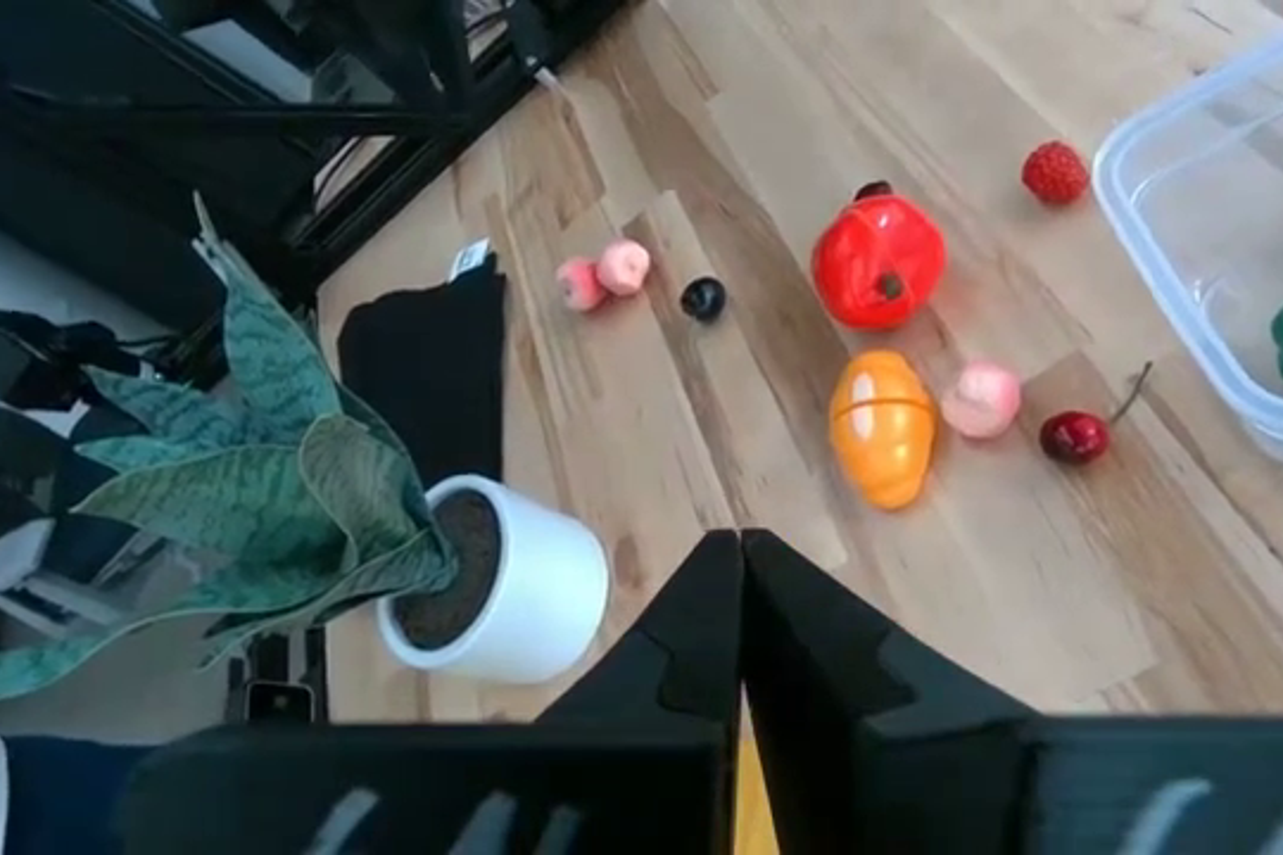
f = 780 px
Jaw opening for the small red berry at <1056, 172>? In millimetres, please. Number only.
29
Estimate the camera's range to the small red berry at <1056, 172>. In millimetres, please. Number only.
337
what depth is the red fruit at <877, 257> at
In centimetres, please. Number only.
34.2
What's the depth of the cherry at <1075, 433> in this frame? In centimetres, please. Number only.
29.2
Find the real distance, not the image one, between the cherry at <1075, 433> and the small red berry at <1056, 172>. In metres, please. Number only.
0.124
